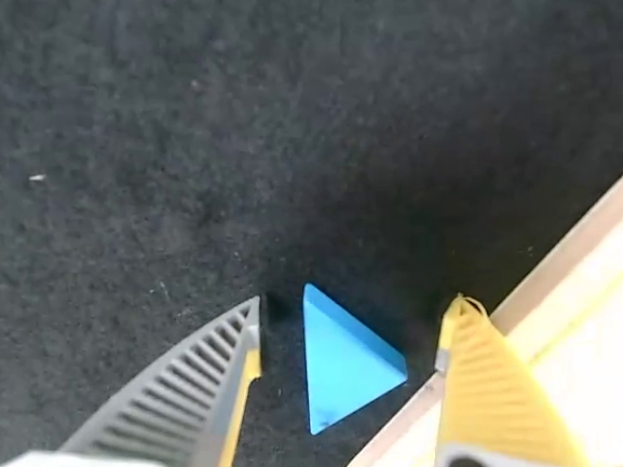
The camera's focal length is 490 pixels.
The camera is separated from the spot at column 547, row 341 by 10.7 centimeters.
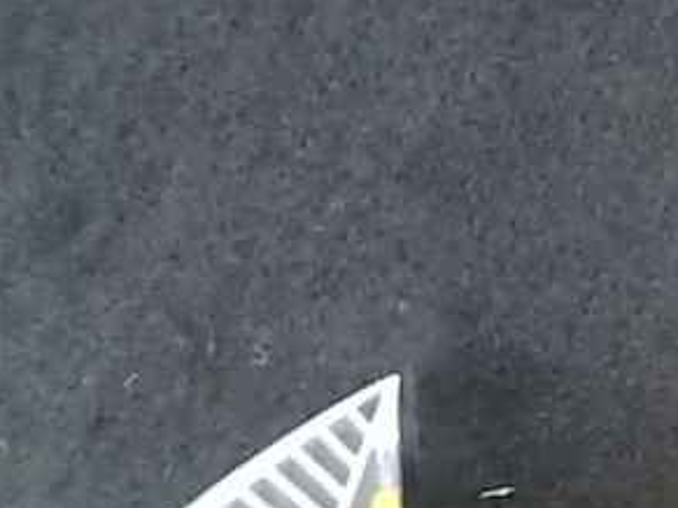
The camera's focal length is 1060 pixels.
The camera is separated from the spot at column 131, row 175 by 14.4 centimeters.
